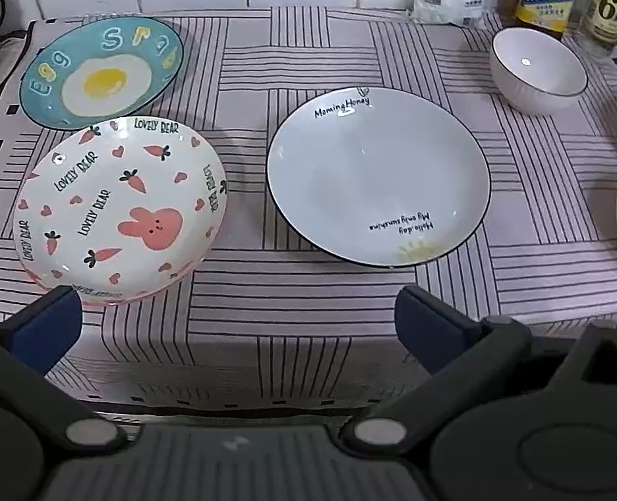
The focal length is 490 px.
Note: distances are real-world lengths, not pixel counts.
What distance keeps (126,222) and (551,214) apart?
40.3 centimetres

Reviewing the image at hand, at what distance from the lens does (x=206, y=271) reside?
0.403 meters

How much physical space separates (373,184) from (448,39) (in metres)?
0.271

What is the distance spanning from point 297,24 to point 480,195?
328 mm

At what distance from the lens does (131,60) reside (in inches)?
20.76

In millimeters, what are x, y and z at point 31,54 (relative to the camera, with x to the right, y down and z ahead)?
(-366, -256, 537)

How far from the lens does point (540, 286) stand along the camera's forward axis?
1.324ft

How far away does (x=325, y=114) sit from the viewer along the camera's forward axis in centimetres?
46.8

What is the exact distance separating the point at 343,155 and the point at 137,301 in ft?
0.761

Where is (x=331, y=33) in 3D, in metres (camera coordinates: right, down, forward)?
(0.034, -0.266, 0.566)

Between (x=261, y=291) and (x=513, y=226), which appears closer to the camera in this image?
(x=261, y=291)

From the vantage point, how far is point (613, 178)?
1.526 feet

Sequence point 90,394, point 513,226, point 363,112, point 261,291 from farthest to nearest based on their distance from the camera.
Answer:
point 90,394 → point 363,112 → point 513,226 → point 261,291

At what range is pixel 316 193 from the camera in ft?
1.416

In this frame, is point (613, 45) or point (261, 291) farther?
point (613, 45)

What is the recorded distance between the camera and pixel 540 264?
414 millimetres

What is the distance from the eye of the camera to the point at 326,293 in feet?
1.305

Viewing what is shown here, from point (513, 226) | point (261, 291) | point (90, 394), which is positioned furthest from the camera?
point (90, 394)

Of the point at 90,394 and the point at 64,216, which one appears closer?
the point at 64,216

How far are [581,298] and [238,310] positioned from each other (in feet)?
1.004

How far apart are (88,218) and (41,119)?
0.147 m

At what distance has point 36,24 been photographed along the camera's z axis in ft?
1.804

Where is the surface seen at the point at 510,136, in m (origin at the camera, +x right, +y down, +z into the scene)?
(0.222, -0.114, 0.489)
